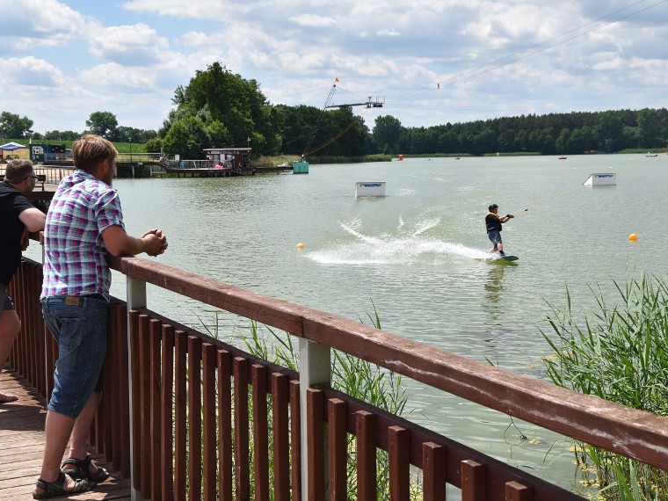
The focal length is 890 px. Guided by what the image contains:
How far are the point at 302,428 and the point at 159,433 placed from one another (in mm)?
1339

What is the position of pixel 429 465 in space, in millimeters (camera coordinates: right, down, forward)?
(248, 558, 2321)

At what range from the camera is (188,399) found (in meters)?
3.70

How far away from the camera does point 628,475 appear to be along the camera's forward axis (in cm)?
598

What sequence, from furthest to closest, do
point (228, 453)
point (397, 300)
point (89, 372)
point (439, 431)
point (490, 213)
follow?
point (490, 213)
point (397, 300)
point (439, 431)
point (89, 372)
point (228, 453)

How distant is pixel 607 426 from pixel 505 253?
2958 centimetres

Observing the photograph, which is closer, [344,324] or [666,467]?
[666,467]

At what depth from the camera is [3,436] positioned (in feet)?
17.4

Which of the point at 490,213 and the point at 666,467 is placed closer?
the point at 666,467

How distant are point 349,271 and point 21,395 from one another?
1965cm

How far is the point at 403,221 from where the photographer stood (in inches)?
1845

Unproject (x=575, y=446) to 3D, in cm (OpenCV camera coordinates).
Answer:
(198, 160, 734)

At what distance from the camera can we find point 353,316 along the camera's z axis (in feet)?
59.0

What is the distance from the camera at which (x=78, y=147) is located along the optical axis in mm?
4075

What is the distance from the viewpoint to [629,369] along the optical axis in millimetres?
6459

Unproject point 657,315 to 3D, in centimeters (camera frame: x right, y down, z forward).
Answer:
(250, 51, 694)

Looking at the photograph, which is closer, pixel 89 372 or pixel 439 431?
pixel 89 372

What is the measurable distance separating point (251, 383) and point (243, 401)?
9 cm

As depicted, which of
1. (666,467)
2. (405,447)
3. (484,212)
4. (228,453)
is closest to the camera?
(666,467)

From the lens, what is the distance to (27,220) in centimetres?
496

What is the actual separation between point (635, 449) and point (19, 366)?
578 cm

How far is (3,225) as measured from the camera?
5.22 meters

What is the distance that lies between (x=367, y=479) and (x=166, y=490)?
1.58m
